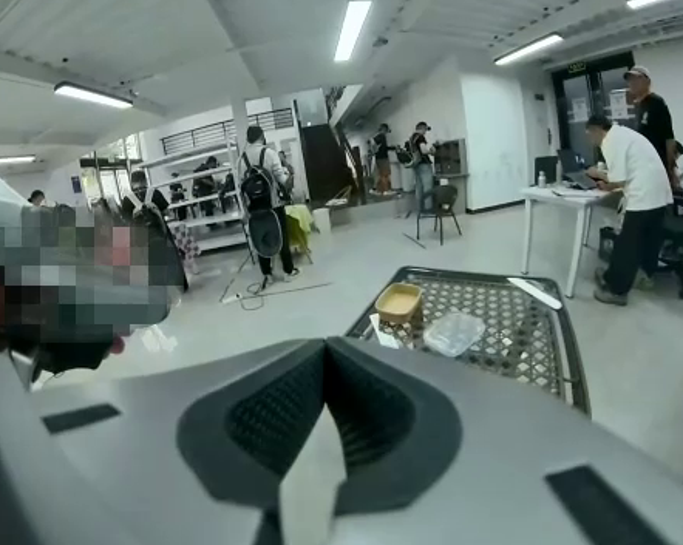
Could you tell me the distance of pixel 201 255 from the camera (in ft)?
12.553

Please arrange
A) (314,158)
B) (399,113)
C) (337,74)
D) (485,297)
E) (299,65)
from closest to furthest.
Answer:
(485,297) → (299,65) → (337,74) → (399,113) → (314,158)

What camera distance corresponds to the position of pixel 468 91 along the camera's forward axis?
2.795 meters

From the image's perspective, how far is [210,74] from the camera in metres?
2.232

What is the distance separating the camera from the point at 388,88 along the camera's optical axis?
4284 millimetres

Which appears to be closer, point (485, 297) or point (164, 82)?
point (485, 297)

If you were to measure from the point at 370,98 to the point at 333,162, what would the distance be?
212.3cm

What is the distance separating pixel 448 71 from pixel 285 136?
520.0 centimetres

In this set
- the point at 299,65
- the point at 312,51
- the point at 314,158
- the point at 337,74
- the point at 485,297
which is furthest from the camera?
the point at 314,158

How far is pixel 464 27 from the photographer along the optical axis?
1864 millimetres

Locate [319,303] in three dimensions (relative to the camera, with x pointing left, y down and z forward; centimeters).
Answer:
(19.3, 27.4, 206.3)

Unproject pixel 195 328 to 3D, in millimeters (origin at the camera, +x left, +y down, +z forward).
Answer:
(1295, 546, 1907)

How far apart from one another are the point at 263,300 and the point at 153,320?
7.184 feet

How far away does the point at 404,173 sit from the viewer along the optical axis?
15.783 ft

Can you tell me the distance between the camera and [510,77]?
272.9 cm

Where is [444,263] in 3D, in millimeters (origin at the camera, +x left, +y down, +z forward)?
(-1059, -72, 2334)

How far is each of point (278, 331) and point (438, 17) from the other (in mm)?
3865

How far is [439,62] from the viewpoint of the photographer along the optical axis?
291.2 centimetres

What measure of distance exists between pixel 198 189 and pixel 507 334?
4760mm

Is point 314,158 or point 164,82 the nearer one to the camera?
point 164,82

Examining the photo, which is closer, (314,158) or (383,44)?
(383,44)

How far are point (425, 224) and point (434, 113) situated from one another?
2238 millimetres

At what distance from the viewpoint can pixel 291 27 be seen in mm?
1666
